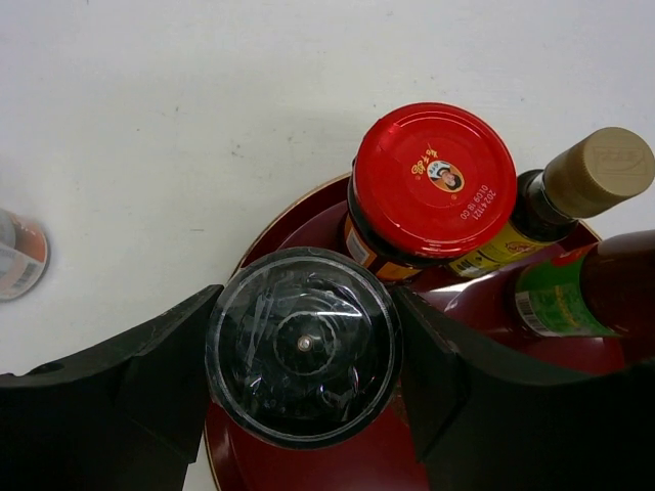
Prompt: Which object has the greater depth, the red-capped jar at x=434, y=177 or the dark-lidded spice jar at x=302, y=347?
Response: the red-capped jar

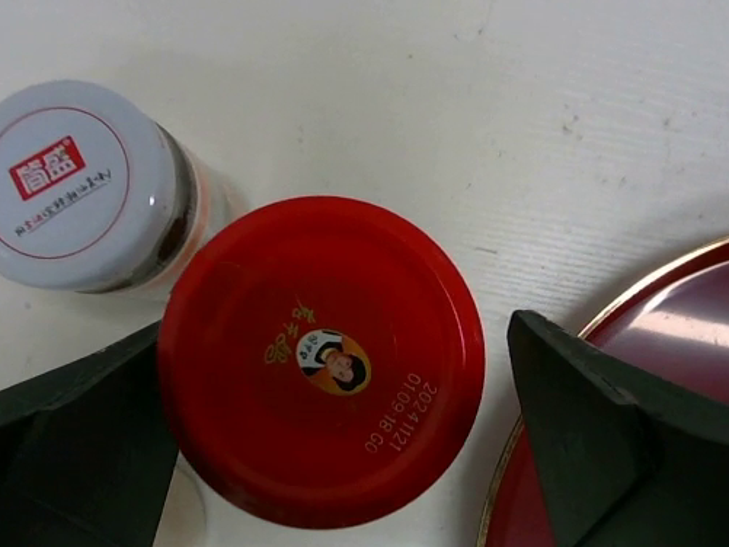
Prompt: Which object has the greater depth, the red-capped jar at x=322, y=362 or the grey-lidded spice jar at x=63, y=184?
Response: the grey-lidded spice jar

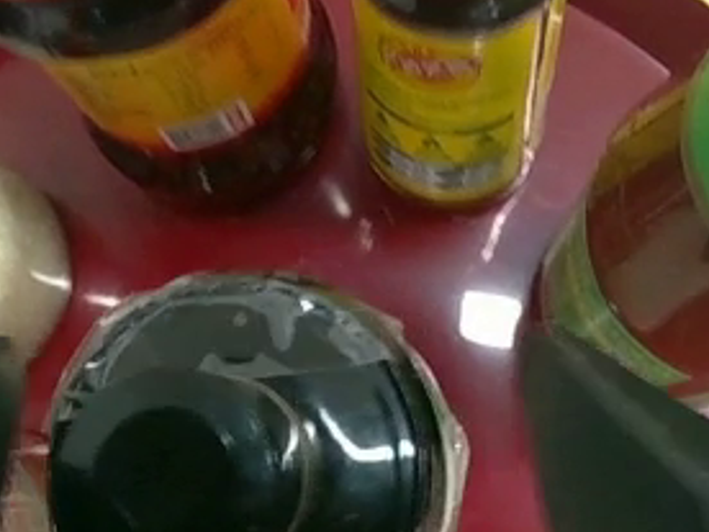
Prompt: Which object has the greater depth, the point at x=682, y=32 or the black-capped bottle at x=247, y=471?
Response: the point at x=682, y=32

